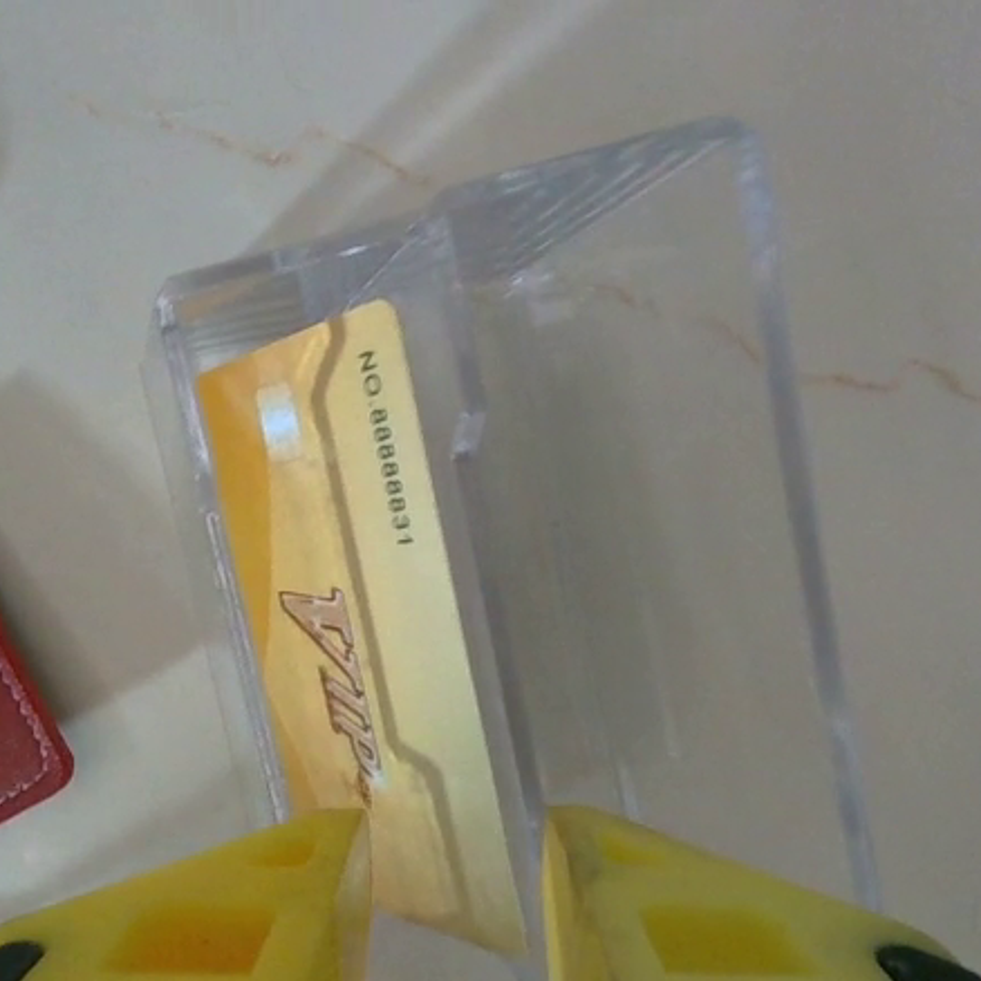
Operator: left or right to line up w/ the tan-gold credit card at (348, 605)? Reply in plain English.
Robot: To bring the tool in line with the tan-gold credit card at (348, 605), nudge it left.
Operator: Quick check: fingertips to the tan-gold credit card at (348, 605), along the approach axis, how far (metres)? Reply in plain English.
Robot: The approach depth from the fingertips to the tan-gold credit card at (348, 605) is about 0.028 metres.
